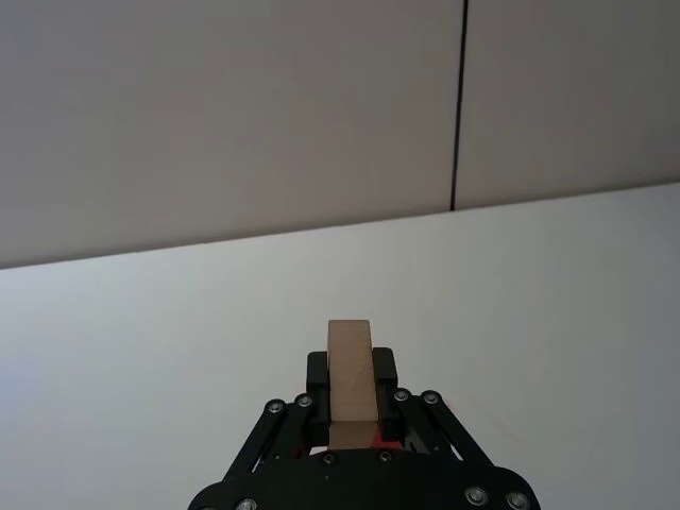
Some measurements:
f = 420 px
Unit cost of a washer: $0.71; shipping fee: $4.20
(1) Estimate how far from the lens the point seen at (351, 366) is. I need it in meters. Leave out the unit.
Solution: 0.159
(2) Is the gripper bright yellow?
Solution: No, it's black.
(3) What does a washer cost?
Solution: A washer costs $0.71.
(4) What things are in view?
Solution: A gripper, a wooden block, a white surface and a pale panelled wall.
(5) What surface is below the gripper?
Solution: It is a plain, smooth white surface.
